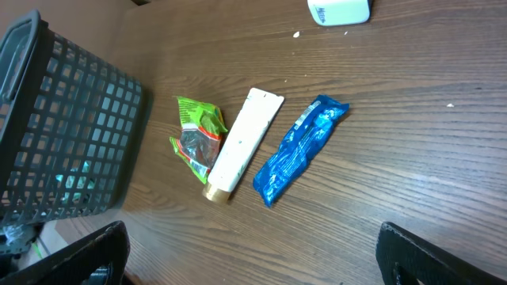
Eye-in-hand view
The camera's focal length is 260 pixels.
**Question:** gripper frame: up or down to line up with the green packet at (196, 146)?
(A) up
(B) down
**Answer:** (B)

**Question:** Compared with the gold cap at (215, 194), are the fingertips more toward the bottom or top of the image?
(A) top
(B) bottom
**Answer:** (B)

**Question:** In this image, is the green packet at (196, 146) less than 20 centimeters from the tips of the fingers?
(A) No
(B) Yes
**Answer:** (A)

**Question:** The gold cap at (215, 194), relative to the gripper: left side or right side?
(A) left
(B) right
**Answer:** (A)

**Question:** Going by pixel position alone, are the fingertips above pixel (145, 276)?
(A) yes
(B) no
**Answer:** (A)

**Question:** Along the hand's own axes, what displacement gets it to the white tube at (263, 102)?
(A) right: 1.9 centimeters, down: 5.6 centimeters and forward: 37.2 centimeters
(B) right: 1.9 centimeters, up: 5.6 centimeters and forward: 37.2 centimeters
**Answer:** (A)

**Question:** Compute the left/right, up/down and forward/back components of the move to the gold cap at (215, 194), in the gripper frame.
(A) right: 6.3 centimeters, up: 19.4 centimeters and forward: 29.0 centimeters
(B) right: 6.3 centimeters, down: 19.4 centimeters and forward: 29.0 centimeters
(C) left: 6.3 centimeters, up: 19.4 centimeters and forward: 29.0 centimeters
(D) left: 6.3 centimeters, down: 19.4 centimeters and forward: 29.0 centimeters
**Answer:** (D)

